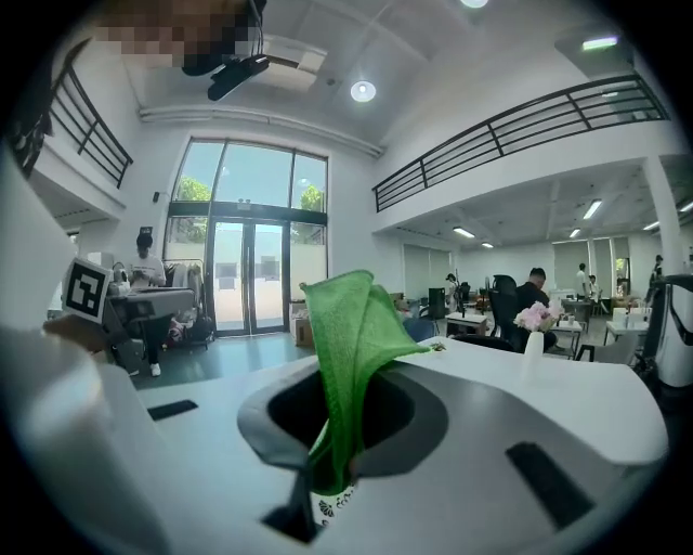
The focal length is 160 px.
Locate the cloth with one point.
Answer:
(352, 337)

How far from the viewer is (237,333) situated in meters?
2.750

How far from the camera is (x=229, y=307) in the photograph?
2722mm

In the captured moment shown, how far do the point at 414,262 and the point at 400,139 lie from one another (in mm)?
3398

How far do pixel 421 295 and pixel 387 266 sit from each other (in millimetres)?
1736

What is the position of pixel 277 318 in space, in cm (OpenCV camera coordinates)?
(-141.8, 88.8, 316.8)

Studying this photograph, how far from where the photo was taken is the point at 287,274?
10.806 ft

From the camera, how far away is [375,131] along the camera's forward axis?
3.641 metres

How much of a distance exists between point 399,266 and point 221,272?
4222mm

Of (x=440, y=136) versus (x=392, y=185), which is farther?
(x=392, y=185)

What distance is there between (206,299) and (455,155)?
203.32 inches

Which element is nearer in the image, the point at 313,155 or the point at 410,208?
the point at 410,208

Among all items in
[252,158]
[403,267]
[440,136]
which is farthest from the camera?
[403,267]

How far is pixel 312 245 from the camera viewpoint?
3.601 meters

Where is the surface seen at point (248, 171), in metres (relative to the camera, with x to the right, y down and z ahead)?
(-2.119, -2.241, 2.875)

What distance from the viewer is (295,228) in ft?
11.195

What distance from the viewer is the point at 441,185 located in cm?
231.9

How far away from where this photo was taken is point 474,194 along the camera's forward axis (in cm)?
185.7
